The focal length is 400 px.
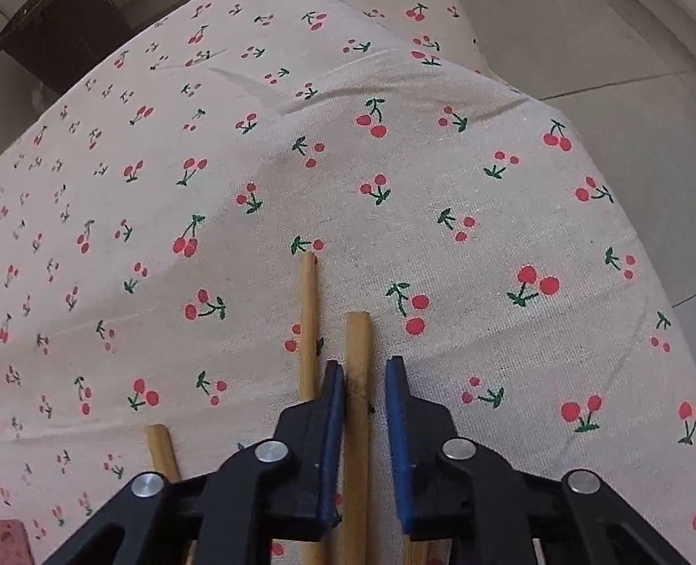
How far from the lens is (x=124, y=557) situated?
4.7cm

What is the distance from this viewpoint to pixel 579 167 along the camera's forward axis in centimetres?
13.0

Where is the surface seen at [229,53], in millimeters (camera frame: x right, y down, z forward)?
(-66, -124, 188)

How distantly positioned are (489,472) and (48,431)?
202 millimetres

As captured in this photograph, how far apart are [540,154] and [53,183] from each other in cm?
27.0

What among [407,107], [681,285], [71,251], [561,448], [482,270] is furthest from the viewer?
[681,285]

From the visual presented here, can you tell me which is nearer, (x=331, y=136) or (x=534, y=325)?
(x=534, y=325)

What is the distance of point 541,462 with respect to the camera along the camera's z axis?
0.102 metres

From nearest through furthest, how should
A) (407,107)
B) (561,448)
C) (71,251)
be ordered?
1. (561,448)
2. (407,107)
3. (71,251)

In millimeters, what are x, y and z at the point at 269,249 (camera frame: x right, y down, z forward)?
(-28, -12, 144)

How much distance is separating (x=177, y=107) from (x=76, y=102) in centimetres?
12.7

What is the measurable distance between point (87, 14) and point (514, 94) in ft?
2.554

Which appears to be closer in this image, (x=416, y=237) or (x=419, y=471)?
(x=419, y=471)

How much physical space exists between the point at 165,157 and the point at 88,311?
8.0 cm

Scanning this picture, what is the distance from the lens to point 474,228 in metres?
0.131

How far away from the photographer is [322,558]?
106 millimetres

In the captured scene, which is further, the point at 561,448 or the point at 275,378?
the point at 275,378

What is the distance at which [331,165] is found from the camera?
0.487 feet

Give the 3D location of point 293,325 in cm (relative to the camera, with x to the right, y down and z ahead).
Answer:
(-1.8, 1.4, 13.5)

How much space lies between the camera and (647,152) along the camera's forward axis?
371 millimetres

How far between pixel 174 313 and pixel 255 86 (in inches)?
4.29

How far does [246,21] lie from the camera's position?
0.195 metres

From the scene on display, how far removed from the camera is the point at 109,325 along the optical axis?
0.501 ft
